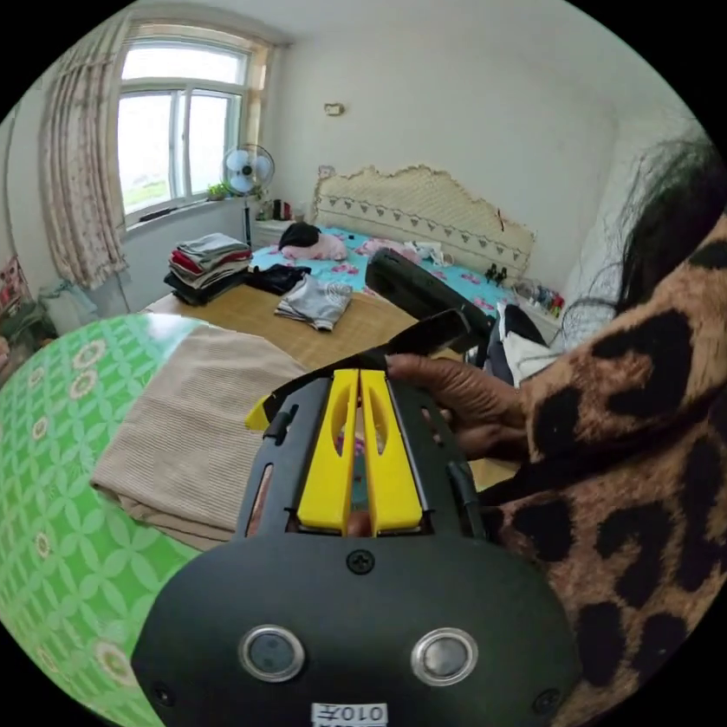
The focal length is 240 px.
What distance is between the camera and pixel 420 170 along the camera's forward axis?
2038 millimetres

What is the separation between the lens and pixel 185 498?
28.3 cm

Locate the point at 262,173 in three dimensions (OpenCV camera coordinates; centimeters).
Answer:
(-103.5, -202.1, 199.2)

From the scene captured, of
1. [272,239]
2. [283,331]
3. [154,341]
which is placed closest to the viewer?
[154,341]

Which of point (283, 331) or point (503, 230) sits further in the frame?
point (503, 230)

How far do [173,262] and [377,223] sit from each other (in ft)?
6.857

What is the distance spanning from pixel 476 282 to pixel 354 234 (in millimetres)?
1439

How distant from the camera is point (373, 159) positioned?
2.172 meters

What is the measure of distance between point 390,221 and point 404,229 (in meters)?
0.179

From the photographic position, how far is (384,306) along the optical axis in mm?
1500

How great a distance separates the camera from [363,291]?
159.7 centimetres

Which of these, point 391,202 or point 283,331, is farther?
point 391,202

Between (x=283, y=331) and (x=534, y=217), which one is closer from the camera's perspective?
(x=283, y=331)

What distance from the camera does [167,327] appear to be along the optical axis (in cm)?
59.9

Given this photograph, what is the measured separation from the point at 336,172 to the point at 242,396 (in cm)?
307.1

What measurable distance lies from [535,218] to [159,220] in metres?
3.870

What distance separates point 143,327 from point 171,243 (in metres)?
2.294

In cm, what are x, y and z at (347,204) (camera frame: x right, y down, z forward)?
(-17.2, -185.7, 250.6)

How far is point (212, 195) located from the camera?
2187 millimetres

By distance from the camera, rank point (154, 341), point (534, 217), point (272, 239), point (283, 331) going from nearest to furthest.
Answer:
point (154, 341) < point (283, 331) < point (534, 217) < point (272, 239)

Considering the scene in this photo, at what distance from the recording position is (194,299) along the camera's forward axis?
1.257 meters

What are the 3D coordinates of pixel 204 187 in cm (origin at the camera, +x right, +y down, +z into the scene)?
(-200.2, -231.3, 226.3)

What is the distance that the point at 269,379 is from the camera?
1.673ft
